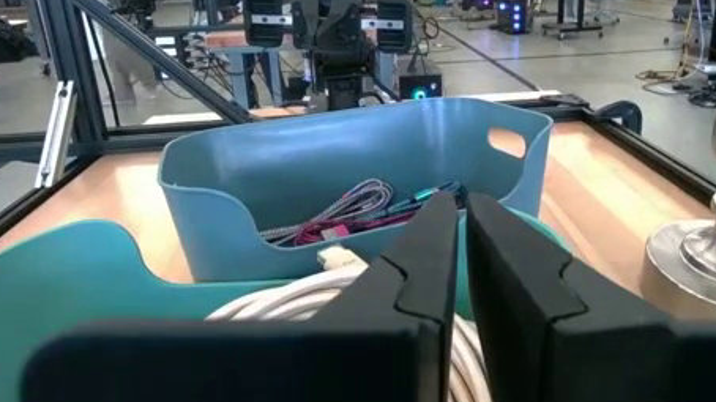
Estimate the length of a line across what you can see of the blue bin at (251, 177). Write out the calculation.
Actual size ≈ 24.2 cm
Edge pixels: (172, 214), (544, 162)
Apparent size = √((544 - 172)² + (214 - 162)²) = 376 px
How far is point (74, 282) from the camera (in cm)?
26.7
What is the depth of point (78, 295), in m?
0.268
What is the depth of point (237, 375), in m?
0.033
